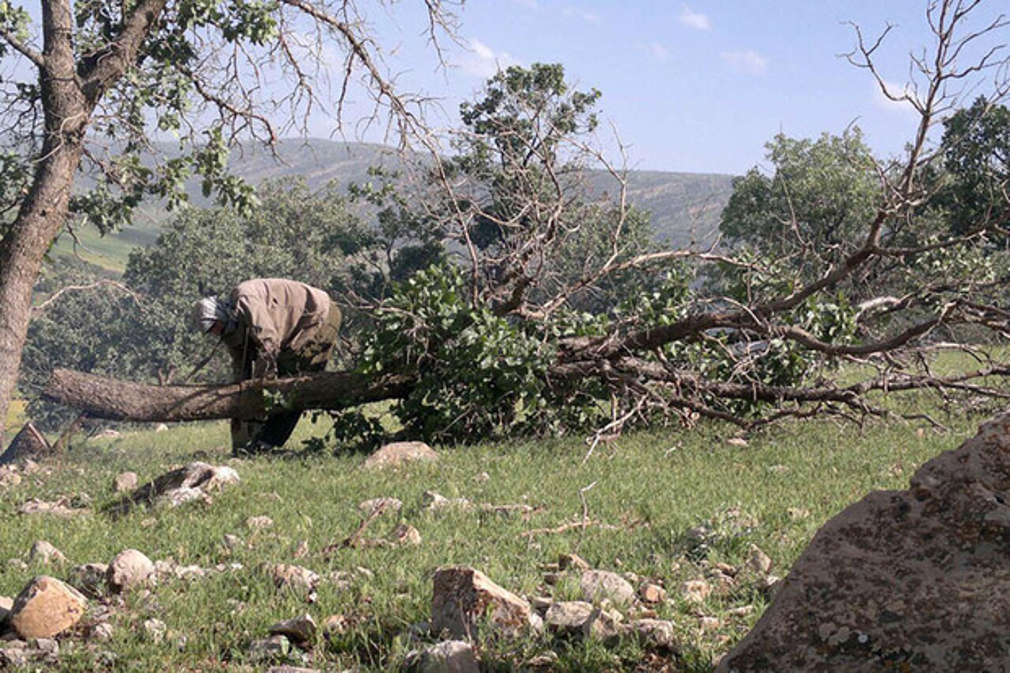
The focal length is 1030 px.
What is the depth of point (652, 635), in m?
3.867
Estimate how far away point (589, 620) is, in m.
3.995
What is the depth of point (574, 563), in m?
5.094
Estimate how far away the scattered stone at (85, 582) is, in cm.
491.8
